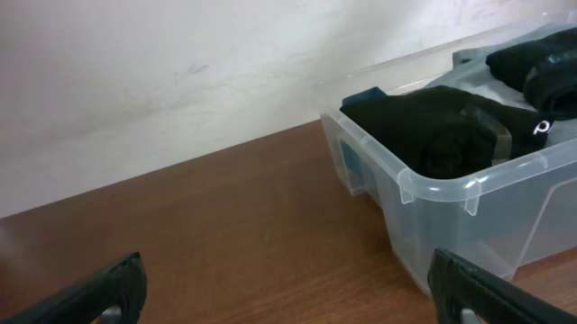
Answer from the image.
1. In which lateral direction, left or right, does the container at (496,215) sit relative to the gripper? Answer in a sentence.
I'm going with right.
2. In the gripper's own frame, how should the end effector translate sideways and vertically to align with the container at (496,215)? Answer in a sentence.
Shift 6 in right and 2 in down.
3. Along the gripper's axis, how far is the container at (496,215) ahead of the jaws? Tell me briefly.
4 in in the pointing direction.
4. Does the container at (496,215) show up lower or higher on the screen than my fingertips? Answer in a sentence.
The container at (496,215) is higher in the photo.
